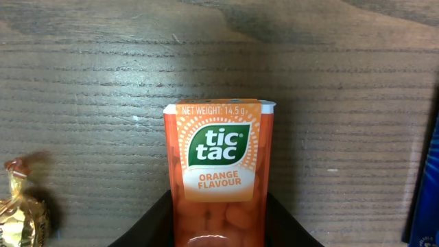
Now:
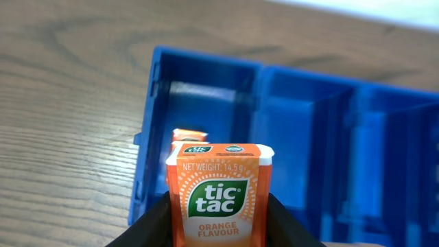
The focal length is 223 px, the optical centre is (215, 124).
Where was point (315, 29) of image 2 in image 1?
out of view
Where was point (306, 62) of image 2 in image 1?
out of view
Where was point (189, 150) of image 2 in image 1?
moved
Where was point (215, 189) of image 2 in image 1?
moved
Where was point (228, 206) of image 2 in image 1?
moved
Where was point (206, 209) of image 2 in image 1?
moved
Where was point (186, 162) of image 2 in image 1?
moved
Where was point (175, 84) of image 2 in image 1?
out of view
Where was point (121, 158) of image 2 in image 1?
out of view
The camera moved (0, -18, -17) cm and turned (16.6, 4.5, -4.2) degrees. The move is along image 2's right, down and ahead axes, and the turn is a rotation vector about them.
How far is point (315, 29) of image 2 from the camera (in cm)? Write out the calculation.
In image 1: out of view, so can't triangulate
Estimated depth: about 31.8 cm
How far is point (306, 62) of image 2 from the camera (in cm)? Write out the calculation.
In image 1: out of view, so can't triangulate
Estimated depth: about 31.1 cm
